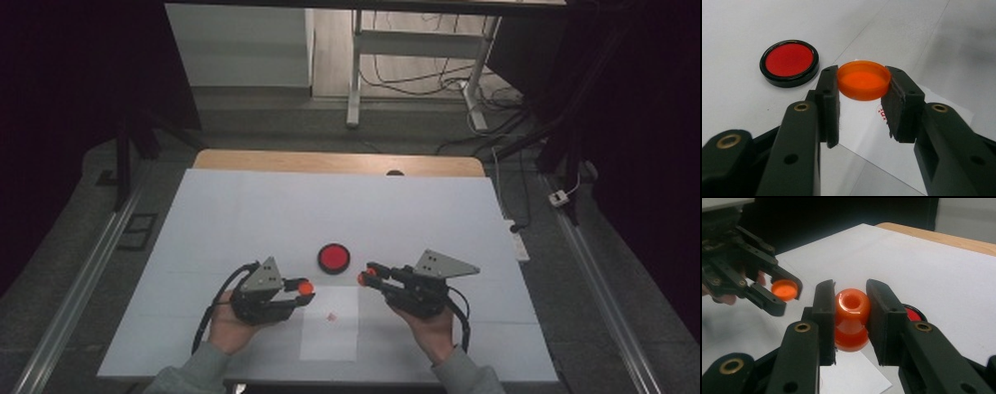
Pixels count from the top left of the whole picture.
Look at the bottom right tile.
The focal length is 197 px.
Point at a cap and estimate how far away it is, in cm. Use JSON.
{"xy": [783, 288], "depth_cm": 20.2}
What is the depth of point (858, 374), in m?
0.212
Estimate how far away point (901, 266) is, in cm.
38.4
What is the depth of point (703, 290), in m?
0.238
